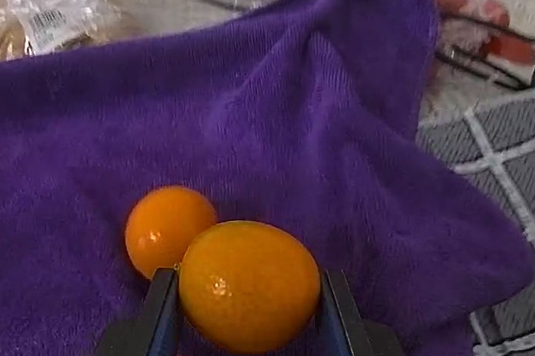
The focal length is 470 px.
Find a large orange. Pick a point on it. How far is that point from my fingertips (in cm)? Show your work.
Where the fingertips would meet: at (253, 294), depth ~ 12.9 cm
Large orange: at (251, 283), depth ~ 10.1 cm
Forward = object depth - fingertip depth = 10.1 - 12.9 = -2.8 cm
Right of the fingertips ~ -0.1 cm
Down from the fingertips ~ -1.1 cm
Straight-line distance = sqrt(forward**2 + right**2 + down**2) = sqrt((-2.8)**2 + (-0.1)**2 + (-1.1)**2) = 3.0 cm
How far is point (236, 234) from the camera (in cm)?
10.9
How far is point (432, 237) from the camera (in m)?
0.124
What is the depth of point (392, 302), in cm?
11.2
